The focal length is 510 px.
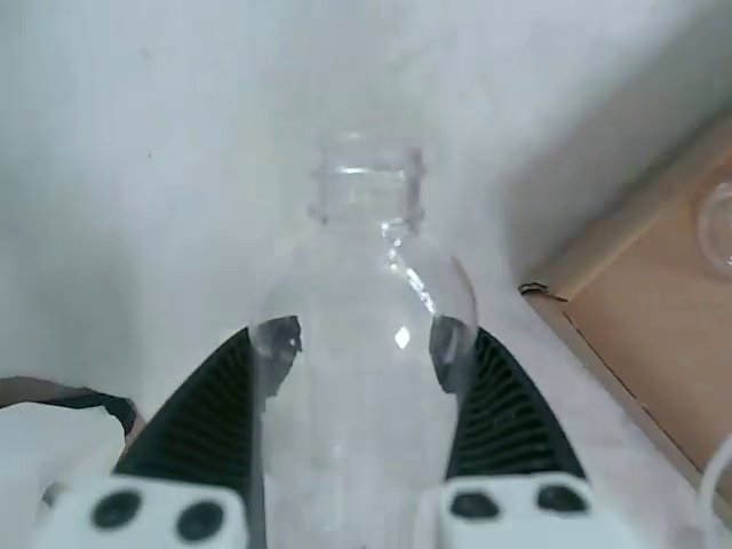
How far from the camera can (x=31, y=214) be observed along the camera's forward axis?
22.4cm

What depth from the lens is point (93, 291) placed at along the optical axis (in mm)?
219

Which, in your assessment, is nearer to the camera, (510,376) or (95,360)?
(510,376)

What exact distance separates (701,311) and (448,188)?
4.24 inches

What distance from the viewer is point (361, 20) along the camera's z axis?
8.63 inches

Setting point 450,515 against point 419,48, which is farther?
point 419,48

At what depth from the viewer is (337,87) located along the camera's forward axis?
21.7cm

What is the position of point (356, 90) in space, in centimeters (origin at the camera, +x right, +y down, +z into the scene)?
(-0.9, -7.7, 21.7)

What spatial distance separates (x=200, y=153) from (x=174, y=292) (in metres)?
0.060

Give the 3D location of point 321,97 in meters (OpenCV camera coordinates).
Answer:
(-0.023, -0.075, 0.217)

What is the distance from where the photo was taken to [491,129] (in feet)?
0.689

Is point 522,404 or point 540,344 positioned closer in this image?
point 522,404

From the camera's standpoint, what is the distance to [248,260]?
21.4cm

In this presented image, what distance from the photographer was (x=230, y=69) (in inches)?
8.75

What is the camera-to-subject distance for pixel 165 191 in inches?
8.67

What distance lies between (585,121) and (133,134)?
189 millimetres

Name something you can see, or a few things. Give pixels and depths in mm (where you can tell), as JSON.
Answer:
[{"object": "box", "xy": [641, 331], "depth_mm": 200}, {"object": "clear bottle", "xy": [366, 276]}]

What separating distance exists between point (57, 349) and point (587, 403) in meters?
0.217
